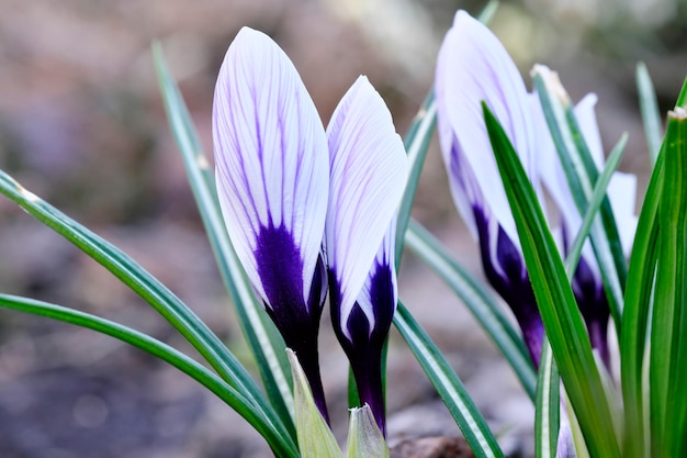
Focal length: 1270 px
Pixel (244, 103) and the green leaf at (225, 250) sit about 2.4in from each other.
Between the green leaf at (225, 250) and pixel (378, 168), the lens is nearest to pixel (378, 168).
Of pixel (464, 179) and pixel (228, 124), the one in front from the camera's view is pixel (228, 124).
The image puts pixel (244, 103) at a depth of 6.8in.
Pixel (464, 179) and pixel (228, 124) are 1.9in apart.
